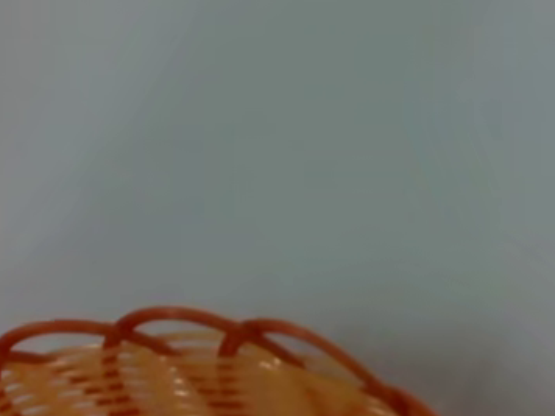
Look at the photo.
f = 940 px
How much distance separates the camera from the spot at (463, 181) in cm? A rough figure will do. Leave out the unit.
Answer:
25
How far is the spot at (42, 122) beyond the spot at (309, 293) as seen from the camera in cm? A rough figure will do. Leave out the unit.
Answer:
6
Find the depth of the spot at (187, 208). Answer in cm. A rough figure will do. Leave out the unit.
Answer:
28
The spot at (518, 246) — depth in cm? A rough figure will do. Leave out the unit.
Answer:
24
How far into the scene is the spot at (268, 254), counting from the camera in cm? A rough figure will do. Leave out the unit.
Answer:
26
